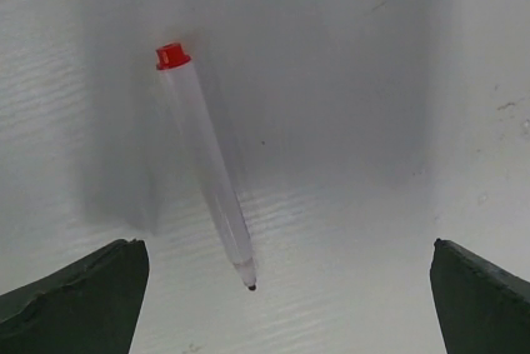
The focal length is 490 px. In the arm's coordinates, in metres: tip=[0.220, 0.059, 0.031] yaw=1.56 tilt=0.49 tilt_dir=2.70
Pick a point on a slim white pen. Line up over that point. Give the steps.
Slim white pen: at (178, 73)
Going straight down, the gripper lands at: (274, 222)
Error right in the picture ≈ -0.028 m
Error up in the picture ≈ 0.052 m
Picture right, in the arm's axes = (cos(yaw), sin(yaw)) = (cos(1.56), sin(1.56)) = (0.011, 1.000)
Picture up, in the arm's axes = (-sin(yaw), cos(yaw)) = (-1.000, 0.011)
Move = error right * picture right + error up * picture up = -0.028 * (0.011, 1.000) + 0.052 * (-1.000, 0.011) = (-0.052, -0.027) m
New position = tip + move = (0.220, 0.059) + (-0.052, -0.027) = (0.168, 0.032) m
Length of the move = sqrt((-0.052)^2 + (-0.027)^2) = 0.059 m
Lined up before the move (within 0.02 m)? 0.059 >= 0.02, so no
